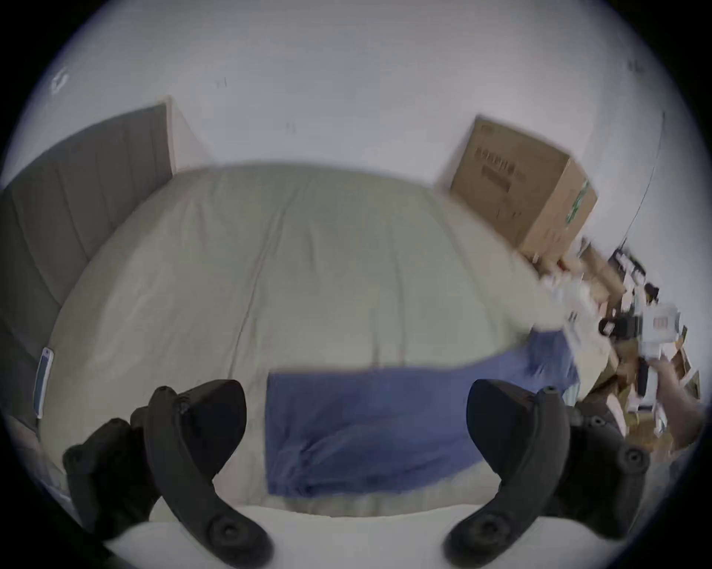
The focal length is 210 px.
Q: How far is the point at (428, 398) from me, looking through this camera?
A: 25.3 cm
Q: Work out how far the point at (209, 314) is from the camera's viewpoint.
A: 27.3 cm
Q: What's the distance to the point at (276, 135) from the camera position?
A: 73.8 cm
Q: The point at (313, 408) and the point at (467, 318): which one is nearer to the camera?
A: the point at (313, 408)
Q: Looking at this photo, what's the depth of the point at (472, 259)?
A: 55.6 cm
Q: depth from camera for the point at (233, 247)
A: 38.4 cm
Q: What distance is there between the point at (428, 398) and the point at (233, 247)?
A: 44.3 cm
